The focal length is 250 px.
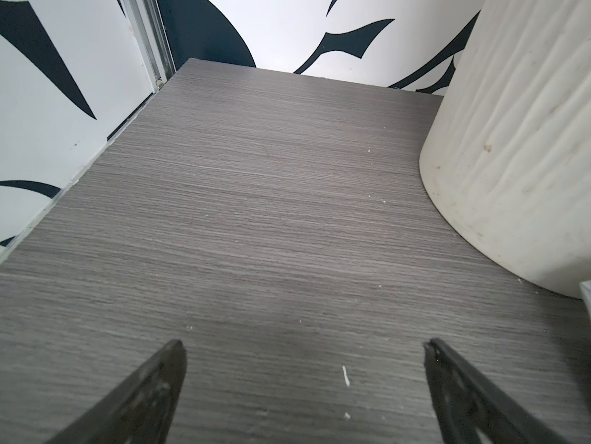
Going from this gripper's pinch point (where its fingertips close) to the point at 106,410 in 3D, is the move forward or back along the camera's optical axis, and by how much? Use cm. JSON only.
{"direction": "back", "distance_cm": 3.2}

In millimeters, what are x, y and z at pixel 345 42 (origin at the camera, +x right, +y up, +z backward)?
(75, 252, -362)

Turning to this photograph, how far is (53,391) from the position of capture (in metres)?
0.139

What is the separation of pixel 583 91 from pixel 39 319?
0.333m

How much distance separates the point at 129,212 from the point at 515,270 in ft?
1.043

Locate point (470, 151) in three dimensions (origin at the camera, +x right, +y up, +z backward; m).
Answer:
(0.135, 0.051, -0.187)

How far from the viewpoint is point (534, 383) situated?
0.504ft

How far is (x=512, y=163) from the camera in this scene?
0.162 m

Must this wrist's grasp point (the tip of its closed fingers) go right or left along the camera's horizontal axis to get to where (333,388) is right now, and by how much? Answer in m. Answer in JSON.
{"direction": "right", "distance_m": 0.020}

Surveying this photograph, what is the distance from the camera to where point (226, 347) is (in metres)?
0.157

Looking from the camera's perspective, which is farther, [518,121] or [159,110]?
[159,110]

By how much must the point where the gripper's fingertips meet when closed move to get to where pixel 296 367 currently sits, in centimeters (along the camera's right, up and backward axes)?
(-0.1, -3.5, -5.6)

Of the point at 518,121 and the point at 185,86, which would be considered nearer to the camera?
the point at 518,121

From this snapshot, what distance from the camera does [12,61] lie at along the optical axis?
0.747ft

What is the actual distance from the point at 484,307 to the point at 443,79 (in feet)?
1.151

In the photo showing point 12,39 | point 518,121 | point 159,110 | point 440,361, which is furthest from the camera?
point 159,110

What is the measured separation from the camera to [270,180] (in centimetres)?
24.8

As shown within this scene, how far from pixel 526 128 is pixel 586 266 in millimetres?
94

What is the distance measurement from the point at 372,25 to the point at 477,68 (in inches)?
9.22

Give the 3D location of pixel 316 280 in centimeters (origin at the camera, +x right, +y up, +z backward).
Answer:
(1.6, -4.0, -18.6)

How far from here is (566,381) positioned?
0.508 feet

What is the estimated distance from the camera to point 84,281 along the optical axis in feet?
0.581

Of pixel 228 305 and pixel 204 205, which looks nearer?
pixel 228 305

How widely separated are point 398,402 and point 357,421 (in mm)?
26

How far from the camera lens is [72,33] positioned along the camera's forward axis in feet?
0.894

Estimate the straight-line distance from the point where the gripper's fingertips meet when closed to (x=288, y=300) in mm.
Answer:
80

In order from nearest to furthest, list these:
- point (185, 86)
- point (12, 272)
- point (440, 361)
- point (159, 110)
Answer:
point (440, 361) < point (12, 272) < point (159, 110) < point (185, 86)
